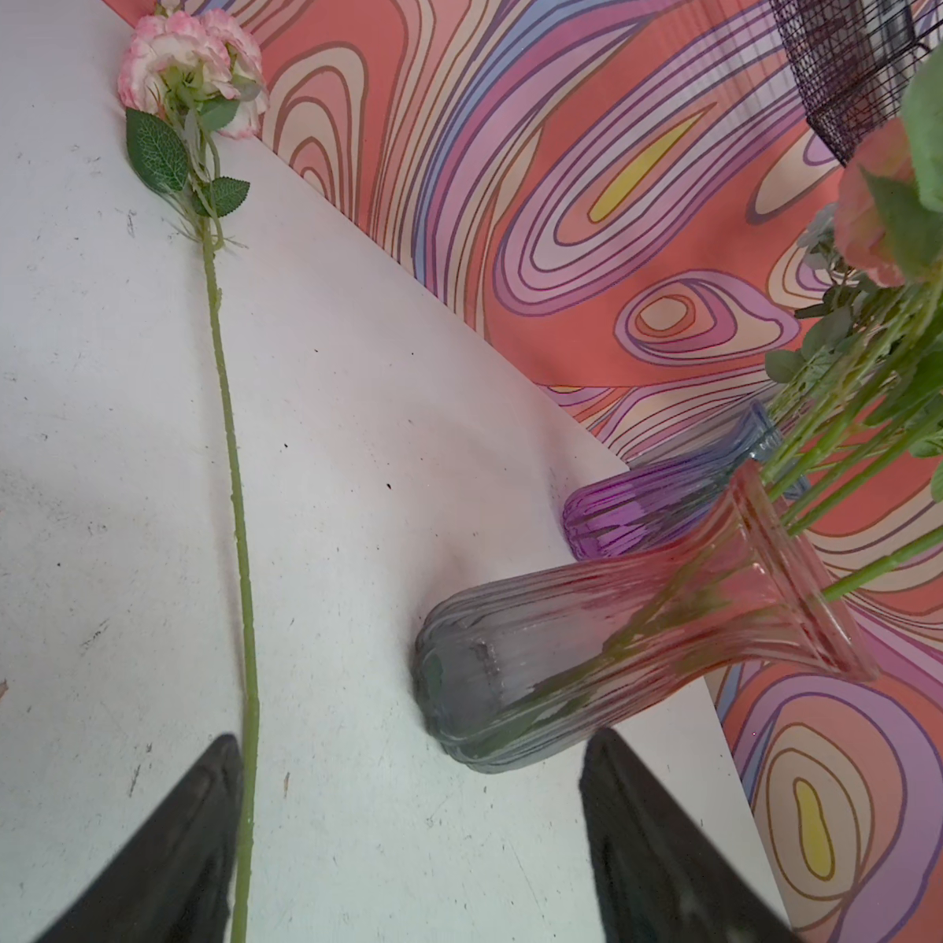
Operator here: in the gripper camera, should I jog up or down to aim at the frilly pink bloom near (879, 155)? Up.
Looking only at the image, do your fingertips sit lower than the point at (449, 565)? Yes.
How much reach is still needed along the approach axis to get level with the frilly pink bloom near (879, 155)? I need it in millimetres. 190 millimetres.
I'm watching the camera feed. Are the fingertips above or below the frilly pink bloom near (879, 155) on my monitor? Below.
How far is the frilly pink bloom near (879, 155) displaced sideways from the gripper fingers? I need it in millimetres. 202 millimetres right.
